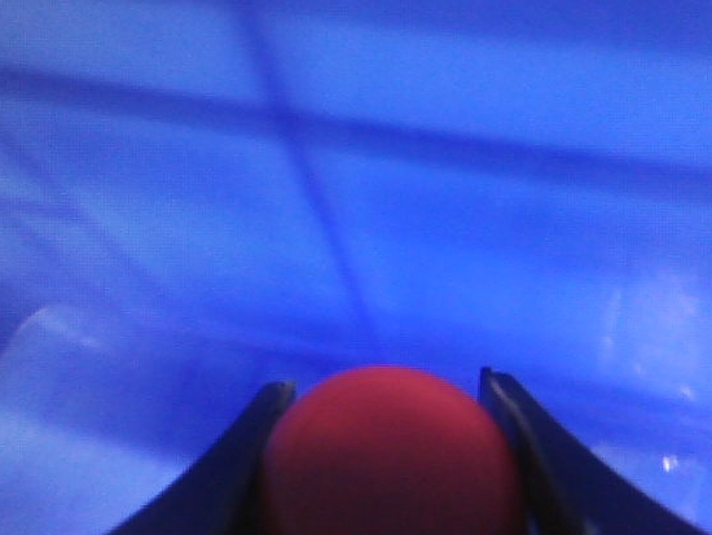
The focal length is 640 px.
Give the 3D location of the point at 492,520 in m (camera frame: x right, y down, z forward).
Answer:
(0.018, 0.032, 0.083)

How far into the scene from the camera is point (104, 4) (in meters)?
0.09

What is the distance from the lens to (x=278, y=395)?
4.18 inches

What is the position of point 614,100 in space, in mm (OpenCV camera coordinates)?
(32, -21, 78)

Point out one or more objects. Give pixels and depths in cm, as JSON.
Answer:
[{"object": "red button", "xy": [386, 476], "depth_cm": 8.4}]

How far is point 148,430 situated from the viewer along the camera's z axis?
21.1cm

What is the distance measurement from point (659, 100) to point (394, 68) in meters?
0.03

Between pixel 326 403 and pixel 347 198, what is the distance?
40 mm

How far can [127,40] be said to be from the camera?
93 mm

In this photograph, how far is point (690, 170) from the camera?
3.37 inches

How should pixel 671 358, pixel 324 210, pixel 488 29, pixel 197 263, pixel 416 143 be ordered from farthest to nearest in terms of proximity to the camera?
pixel 197 263 > pixel 671 358 > pixel 324 210 > pixel 416 143 > pixel 488 29

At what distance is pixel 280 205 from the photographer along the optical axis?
0.413 ft

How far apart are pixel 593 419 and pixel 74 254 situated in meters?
0.16

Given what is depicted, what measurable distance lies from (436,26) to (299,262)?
0.08 meters

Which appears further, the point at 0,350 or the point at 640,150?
the point at 0,350

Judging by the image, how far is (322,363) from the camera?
0.694 ft

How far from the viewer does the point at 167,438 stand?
0.21 meters

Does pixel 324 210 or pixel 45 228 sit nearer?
pixel 324 210
